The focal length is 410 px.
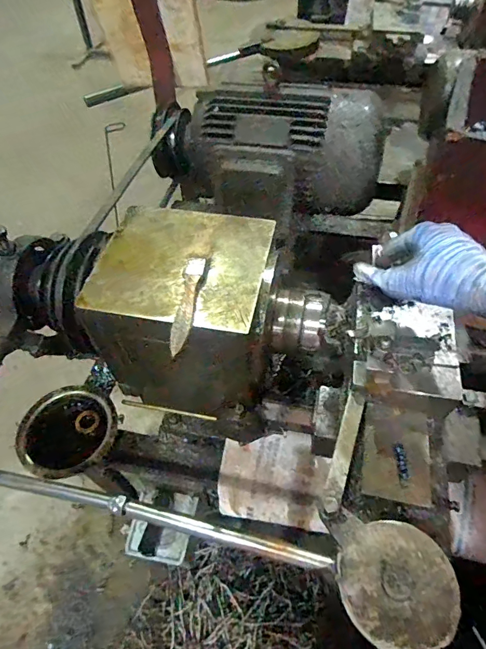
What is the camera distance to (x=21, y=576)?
1236 millimetres

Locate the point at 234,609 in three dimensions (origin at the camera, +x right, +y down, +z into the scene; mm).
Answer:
(-19, 681, 987)

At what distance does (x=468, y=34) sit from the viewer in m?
1.053

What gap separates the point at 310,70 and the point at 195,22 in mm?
484

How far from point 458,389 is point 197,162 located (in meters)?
0.526

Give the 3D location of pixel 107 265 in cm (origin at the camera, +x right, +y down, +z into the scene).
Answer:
(-13.9, -6.0, 42.1)

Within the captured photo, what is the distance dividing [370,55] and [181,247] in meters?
0.936

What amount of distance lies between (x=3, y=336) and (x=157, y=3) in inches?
25.07

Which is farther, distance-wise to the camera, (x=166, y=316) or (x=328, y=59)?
(x=328, y=59)

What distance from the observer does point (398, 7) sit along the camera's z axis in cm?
104.0

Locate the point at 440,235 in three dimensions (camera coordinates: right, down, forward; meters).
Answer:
(0.173, -0.078, 0.361)

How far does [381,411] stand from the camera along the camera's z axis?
460mm

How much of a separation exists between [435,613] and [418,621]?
1.7 centimetres

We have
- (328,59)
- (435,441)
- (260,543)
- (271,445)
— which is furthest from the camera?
(328,59)

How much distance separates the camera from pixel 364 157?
617mm

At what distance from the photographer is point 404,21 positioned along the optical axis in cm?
103.9

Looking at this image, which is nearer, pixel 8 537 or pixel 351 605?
pixel 351 605

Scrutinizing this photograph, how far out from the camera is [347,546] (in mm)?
378

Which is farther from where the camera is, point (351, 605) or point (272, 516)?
point (272, 516)

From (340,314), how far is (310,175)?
24.5cm

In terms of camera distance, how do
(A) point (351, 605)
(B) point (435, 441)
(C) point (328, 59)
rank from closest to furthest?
(A) point (351, 605)
(B) point (435, 441)
(C) point (328, 59)

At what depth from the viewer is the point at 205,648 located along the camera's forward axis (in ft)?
3.218

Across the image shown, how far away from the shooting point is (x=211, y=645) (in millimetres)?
979
